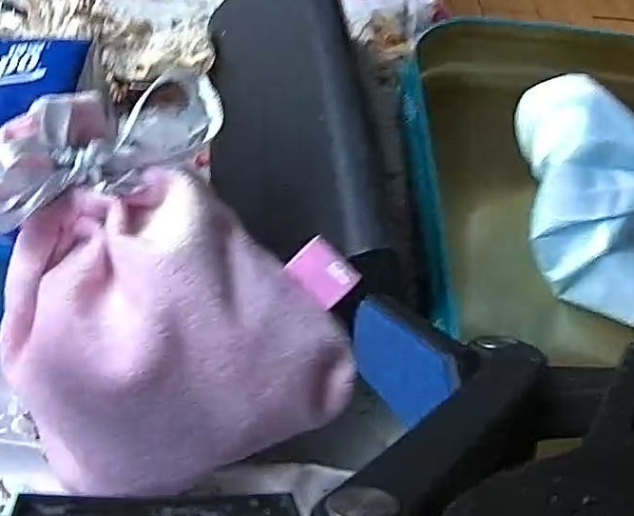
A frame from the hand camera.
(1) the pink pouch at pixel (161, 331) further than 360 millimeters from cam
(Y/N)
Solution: N
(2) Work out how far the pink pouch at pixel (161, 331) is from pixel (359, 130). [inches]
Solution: My estimate is 3.3 inches.
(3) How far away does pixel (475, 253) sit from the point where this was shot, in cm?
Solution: It's 26.3 centimeters away.
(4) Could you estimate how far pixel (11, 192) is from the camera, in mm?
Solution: I'd estimate 155 millimeters.
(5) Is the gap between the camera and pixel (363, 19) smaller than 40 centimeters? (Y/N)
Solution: Y
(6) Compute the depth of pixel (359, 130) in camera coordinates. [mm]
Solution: I'd say 201 millimeters.
